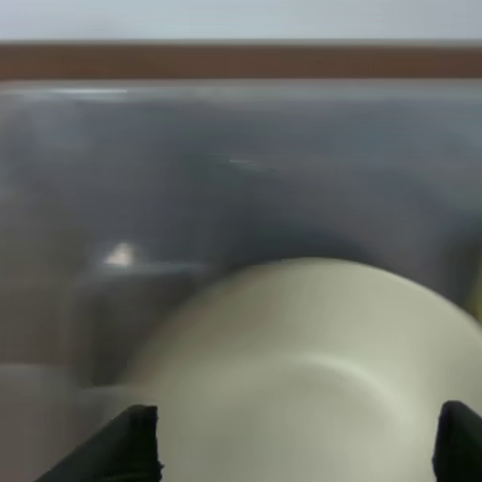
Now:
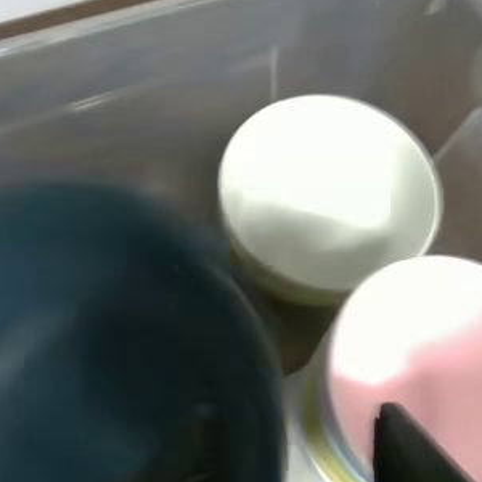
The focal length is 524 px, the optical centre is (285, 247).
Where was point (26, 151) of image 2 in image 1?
[340, 184]
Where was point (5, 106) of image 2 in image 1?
[357, 142]
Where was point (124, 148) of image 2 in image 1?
[410, 205]
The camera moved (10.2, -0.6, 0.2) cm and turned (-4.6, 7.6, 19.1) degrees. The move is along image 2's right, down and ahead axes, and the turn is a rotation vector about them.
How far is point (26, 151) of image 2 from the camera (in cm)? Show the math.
Same point in image 1: (340, 184)
Lens distortion: small
With the camera's turn undone = (340, 184) rotated by (4.6, -7.6, -19.1) degrees = (241, 139)
Disparity in x = 241 - 26 = 215 px
Pixels from centre = 241 - 285 = -44 px
Depth = (focal length · move right - pixels from centre · move ahead) / disparity = (524 · 10.2 - (-44) · 0.2) / 215 = (5344.8 - (-8.8)) / 215 = 5353.6 / 215 = 24.9 cm
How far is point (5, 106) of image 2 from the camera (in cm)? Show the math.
Same point in image 1: (357, 142)
Lens distortion: small
With the camera's turn undone = (357, 142) rotated by (4.6, -7.6, -19.1) degrees = (243, 92)
Disparity in x = 243 - 5 = 238 px
Pixels from centre = 243 - 285 = -42 px
Depth = (focal length · move right - pixels from centre · move ahead) / disparity = (524 · 10.2 - (-42) · 0.2) / 238 = (5344.8 - (-8.4)) / 238 = 5353.2 / 238 = 22.5 cm
